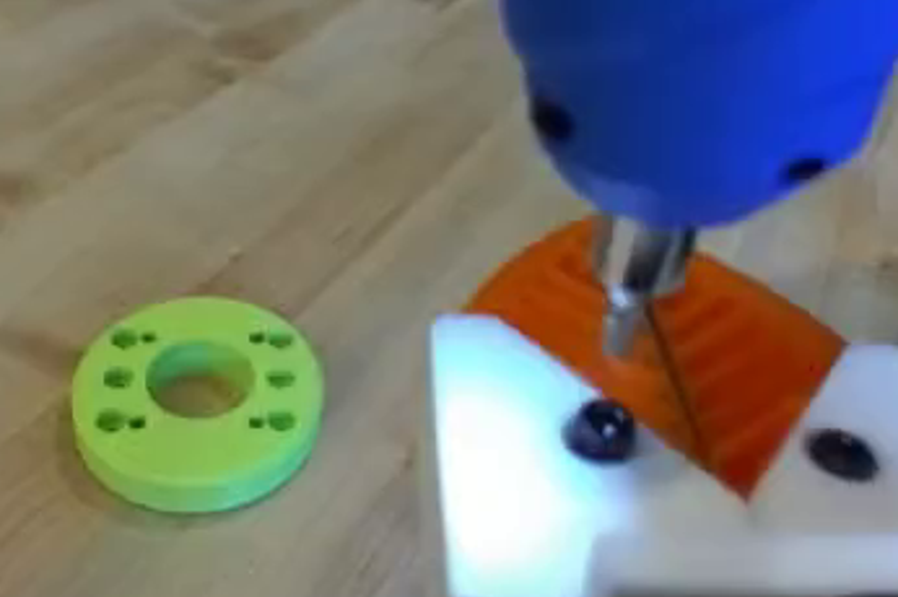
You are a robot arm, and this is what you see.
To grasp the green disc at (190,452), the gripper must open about 86 millimeters.
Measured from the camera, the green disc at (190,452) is 316 millimeters away.
